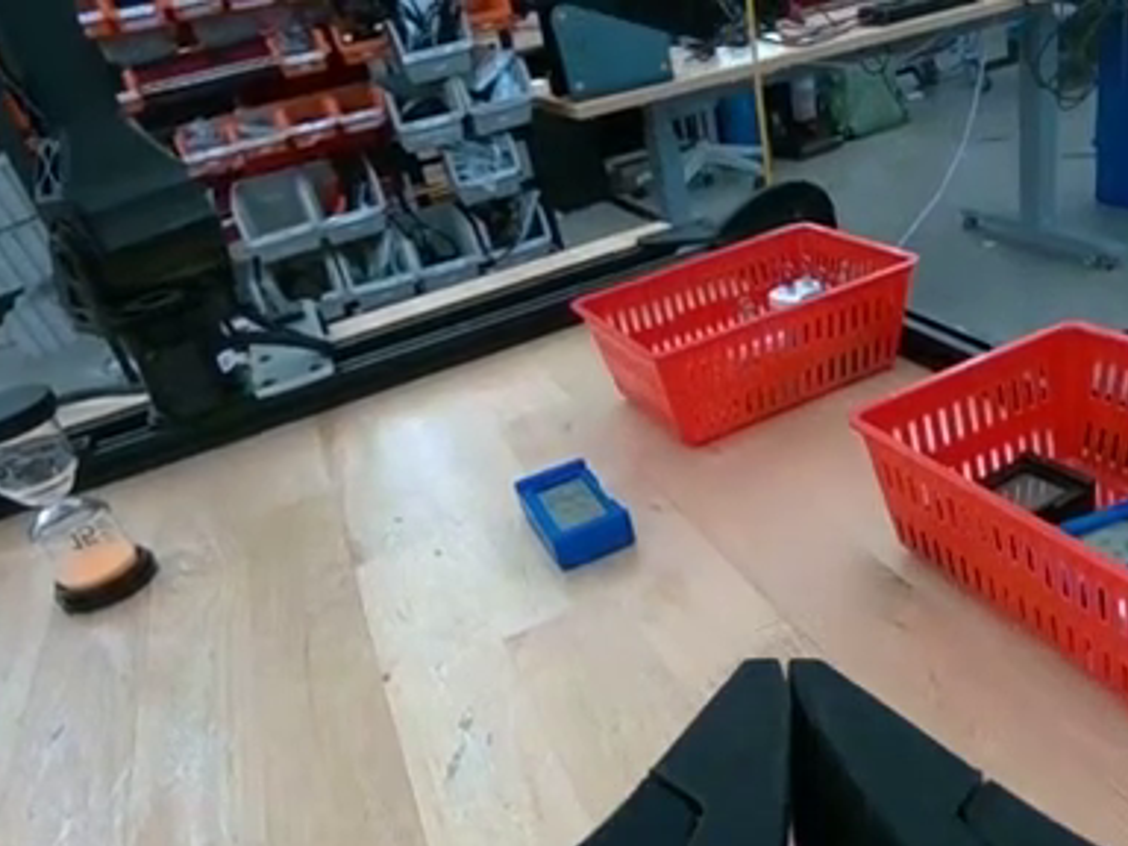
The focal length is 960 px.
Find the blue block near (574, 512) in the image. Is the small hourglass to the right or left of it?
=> Left
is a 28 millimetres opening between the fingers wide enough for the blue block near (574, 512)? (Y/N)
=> N
